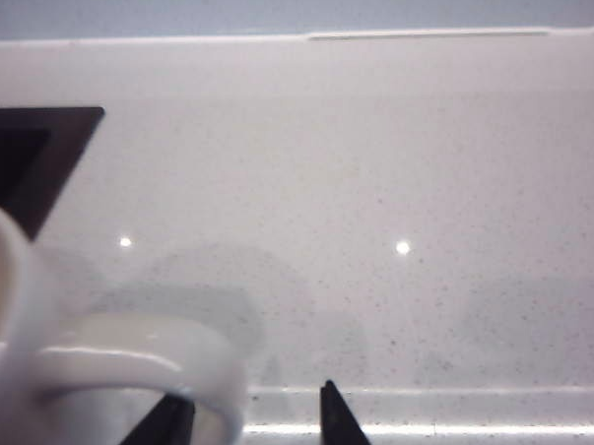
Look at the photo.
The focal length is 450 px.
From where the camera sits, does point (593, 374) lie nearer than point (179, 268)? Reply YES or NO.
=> YES
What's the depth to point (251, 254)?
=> 21.5 centimeters
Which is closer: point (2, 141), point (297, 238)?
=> point (297, 238)
